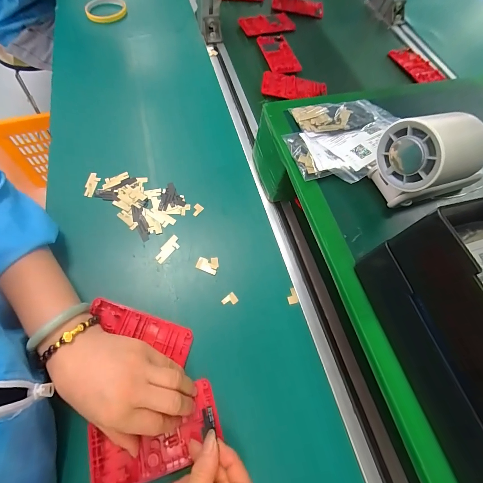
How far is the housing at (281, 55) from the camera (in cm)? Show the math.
Opposite edges: (270, 36), (288, 74)
True span ≈ 8.7 cm
Span in pixels = √((288 − 270)² + (74 − 36)²) = 42 px
Focal length ≈ 280 px
Depth = focal length × true span ÷ span in pixels = 280 × 8.7 ÷ 42 = 58.0 cm
